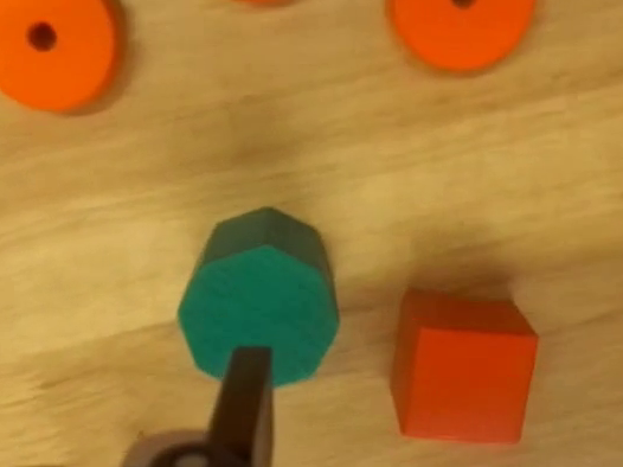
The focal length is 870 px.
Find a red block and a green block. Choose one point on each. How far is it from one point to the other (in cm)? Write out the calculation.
Red block: pixel (469, 385), depth: about 22.7 cm
Green block: pixel (257, 304), depth: about 20.8 cm
Offset across the image: about 5.8 cm
Depth offset = 22.7 - 20.8 = 1.9 cm
Distance = sqrt(offset across the image^2 + depth offset^2) = sqrt(5.8^2 + 1.9^2) = 6.1 cm
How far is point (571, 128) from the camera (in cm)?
23.9
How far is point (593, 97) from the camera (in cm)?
23.6
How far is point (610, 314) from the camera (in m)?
0.255
